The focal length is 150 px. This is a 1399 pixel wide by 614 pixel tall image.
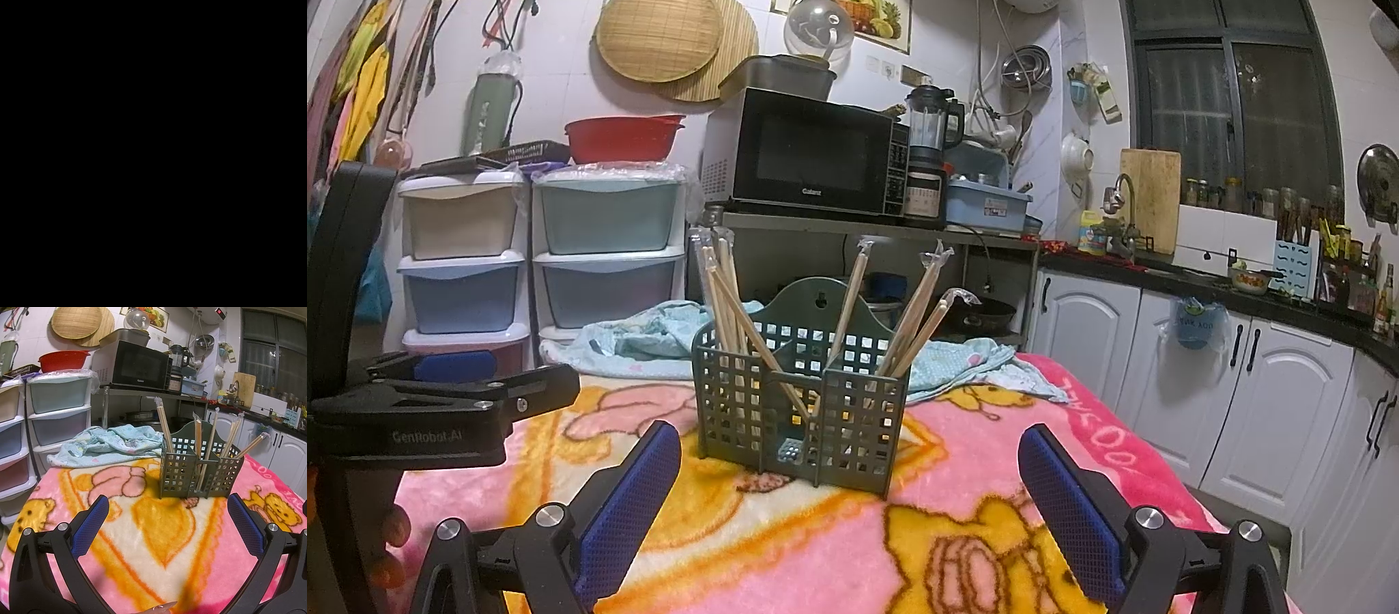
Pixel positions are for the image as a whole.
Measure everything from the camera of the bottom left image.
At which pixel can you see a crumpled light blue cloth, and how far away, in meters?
(109, 444), 0.459 meters

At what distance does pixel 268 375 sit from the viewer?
1.288 m

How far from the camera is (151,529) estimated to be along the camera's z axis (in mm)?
230

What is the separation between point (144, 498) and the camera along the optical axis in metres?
0.302

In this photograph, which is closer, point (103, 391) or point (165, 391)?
point (103, 391)

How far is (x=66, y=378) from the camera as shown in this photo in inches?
18.58

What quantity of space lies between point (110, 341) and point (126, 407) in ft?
2.010

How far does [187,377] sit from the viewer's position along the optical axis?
1.228 meters

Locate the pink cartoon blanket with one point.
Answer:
(161,534)

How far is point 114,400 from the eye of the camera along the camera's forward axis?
107.6 cm

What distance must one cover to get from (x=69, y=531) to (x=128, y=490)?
0.258 meters

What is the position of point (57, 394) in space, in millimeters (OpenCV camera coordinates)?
(-437, -287, 503)

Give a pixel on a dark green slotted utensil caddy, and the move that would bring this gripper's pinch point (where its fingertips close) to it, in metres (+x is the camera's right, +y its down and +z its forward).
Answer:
(197, 472), offset (0.080, -0.008, 0.157)

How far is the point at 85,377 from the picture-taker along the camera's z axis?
0.536 meters

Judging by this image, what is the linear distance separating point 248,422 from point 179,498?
1311 millimetres

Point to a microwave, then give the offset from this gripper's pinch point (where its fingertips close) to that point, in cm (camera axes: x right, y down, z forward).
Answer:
(138, 368), offset (-10.8, -55.1, 57.7)

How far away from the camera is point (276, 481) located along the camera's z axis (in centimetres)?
37.7

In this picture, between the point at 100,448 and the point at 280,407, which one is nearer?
the point at 100,448

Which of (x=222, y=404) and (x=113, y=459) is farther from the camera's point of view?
(x=222, y=404)

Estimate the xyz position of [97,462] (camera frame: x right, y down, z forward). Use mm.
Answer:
(-166, 6, 408)

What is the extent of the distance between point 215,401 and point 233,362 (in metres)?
0.868
